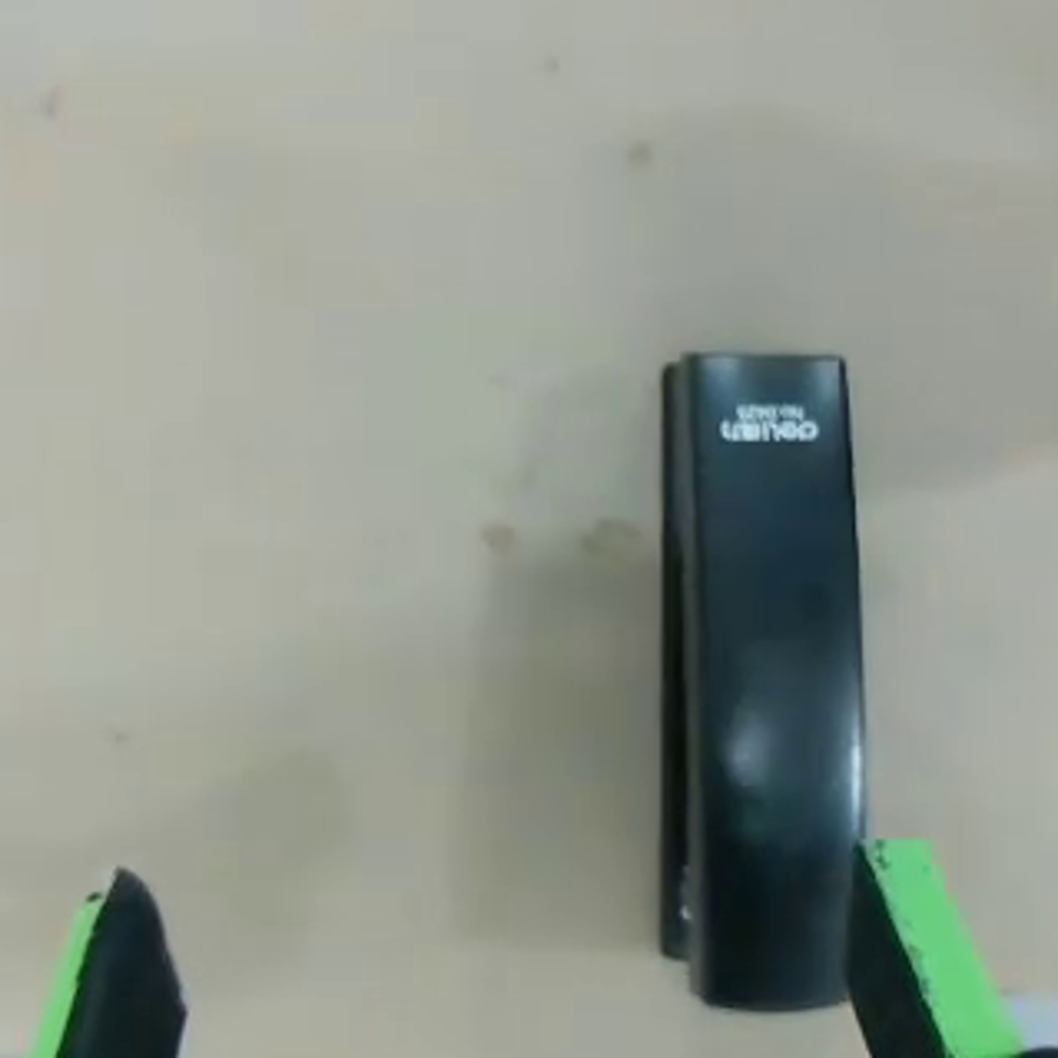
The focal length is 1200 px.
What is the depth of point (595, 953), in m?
0.24
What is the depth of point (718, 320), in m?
0.23
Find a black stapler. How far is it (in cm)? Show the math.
Location: (761, 711)
Edge pixels: (762, 356), (762, 1009)
Apparent size = 1009 − 356 = 653 px
Actual size ≈ 10.9 cm
Depth = focal length × actual size / apparent size = 1200 × 10.9 / 653 = 20.0 cm
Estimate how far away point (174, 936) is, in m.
0.23
